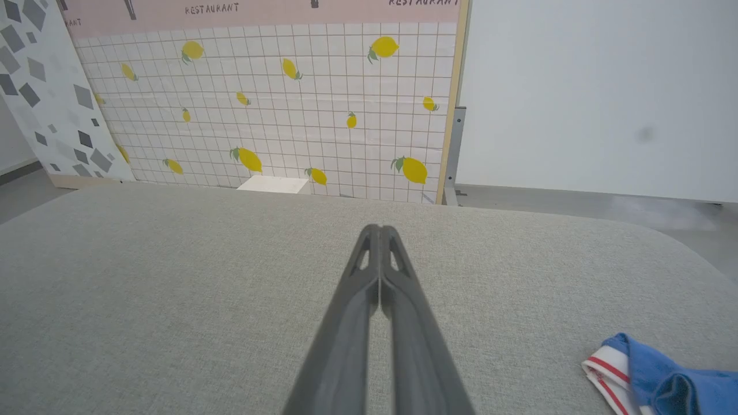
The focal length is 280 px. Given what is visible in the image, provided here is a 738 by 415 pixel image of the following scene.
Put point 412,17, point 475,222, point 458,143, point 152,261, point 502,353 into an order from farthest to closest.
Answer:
point 458,143 → point 412,17 → point 475,222 → point 152,261 → point 502,353

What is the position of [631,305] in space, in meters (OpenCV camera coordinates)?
(0.257, 0.097, 0.272)

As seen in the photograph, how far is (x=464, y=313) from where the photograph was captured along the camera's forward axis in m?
0.26

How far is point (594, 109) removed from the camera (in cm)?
90.3

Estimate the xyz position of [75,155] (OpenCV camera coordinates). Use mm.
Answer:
(-1301, -227, 1196)

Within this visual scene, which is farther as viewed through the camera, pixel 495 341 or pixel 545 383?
pixel 495 341

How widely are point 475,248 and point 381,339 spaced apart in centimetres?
17.1

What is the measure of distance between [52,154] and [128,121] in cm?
56.1

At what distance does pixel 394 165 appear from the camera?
0.94 meters

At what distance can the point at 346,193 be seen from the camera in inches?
40.27

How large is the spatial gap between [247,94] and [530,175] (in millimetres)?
1030

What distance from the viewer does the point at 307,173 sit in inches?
40.29

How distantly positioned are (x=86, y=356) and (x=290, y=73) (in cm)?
81.7

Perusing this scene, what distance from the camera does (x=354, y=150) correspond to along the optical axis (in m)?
0.94

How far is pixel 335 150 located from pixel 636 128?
0.99 meters

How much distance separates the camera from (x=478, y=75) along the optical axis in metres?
0.91

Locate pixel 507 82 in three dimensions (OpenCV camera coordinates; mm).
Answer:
(444, -401, 910)

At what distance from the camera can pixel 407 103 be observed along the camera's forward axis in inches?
33.00

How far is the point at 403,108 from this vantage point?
847 millimetres

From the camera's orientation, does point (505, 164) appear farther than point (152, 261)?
Yes

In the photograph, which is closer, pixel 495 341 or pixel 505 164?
pixel 495 341

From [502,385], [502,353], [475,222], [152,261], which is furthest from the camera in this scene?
[475,222]

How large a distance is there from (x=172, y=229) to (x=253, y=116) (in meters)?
0.66
